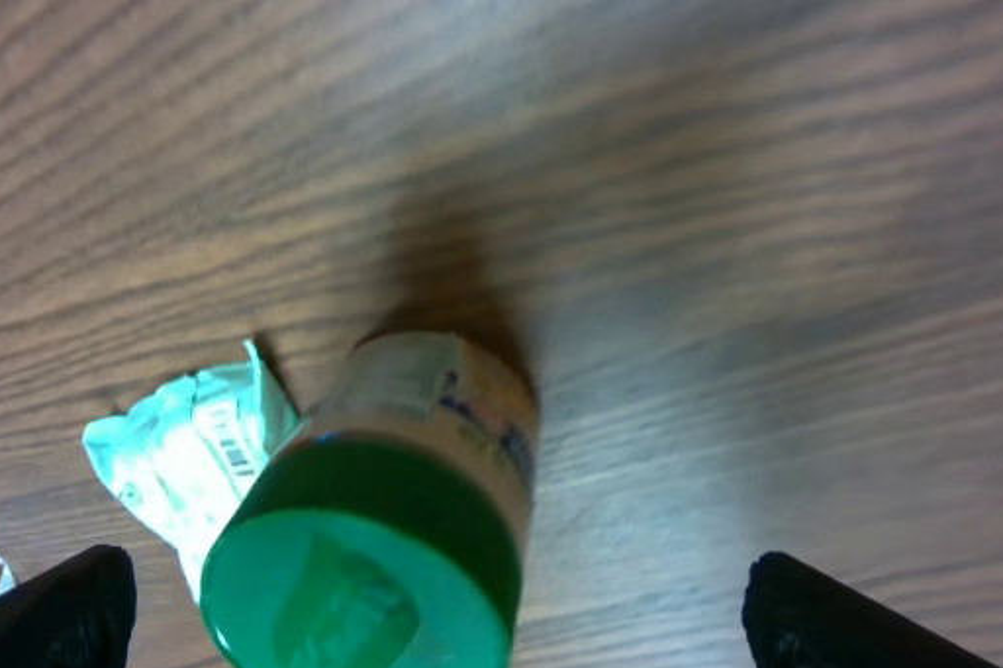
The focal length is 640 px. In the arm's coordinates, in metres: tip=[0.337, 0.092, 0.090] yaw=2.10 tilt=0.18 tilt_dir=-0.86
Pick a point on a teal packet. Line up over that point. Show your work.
Teal packet: at (183, 451)
Spot straight below the gripper: (505, 322)
Offset right in the picture ≈ -0.098 m
Offset up in the picture ≈ -0.046 m
Picture right, in the arm's axes = (cos(yaw), sin(yaw)) = (cos(2.10), sin(2.10)) = (-0.505, 0.863)
Picture up, in the arm's axes = (-sin(yaw), cos(yaw)) = (-0.863, -0.505)
Move = offset right × picture right + offset up × picture up = -0.098 × (-0.505, 0.863) + (-0.046) × (-0.863, -0.505) = (0.089, -0.061) m
Target = tip + move = (0.337, 0.092) + (0.089, -0.061) = (0.426, 0.031) m
Length of the move = √(0.089² + (-0.061)²) = 0.108 m
Lined up to begin with (within 0.02 m)? 0.108 ≥ 0.02, so no
